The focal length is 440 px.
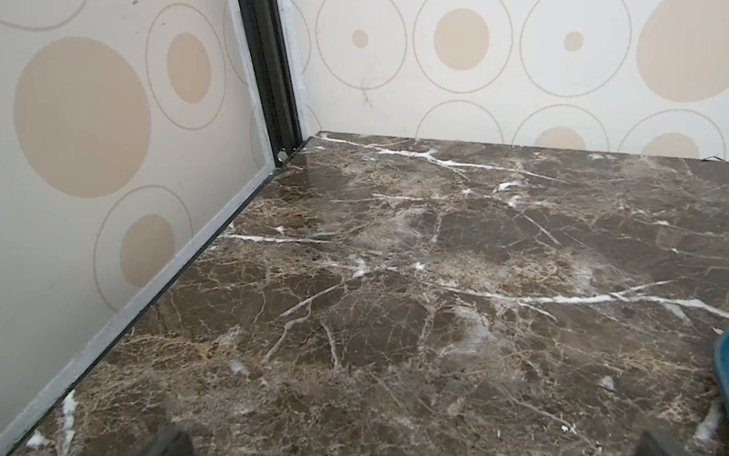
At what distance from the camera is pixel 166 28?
1.285 ft

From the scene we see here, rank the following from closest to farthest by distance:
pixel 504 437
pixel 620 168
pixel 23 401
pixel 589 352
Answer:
pixel 504 437 → pixel 589 352 → pixel 23 401 → pixel 620 168

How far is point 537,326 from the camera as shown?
0.27 meters

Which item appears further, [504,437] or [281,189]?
[281,189]

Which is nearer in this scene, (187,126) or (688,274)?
(688,274)

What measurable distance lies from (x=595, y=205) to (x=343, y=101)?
30.4 cm

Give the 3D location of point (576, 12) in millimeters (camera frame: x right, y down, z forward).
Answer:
(205, -195, 398)

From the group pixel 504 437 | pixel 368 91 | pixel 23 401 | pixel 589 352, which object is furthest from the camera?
pixel 368 91

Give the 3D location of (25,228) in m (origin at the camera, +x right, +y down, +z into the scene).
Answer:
(-0.212, -0.001, 0.306)

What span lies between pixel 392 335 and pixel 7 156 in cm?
25.4

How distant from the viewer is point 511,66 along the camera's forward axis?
0.44 m

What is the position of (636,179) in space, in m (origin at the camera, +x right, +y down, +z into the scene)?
(0.250, -0.041, 0.379)

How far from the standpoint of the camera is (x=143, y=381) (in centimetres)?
27.3

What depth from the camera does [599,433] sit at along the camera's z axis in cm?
21.1

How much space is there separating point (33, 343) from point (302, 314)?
0.586 ft

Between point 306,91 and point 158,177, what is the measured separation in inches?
8.02

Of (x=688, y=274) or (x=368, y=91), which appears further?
(x=368, y=91)

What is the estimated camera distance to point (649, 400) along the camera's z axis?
0.719ft

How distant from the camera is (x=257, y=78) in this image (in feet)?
1.67

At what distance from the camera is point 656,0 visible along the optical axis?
0.37 meters

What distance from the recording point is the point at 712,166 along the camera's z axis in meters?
0.38

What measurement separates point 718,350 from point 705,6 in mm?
311

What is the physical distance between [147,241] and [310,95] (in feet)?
0.79
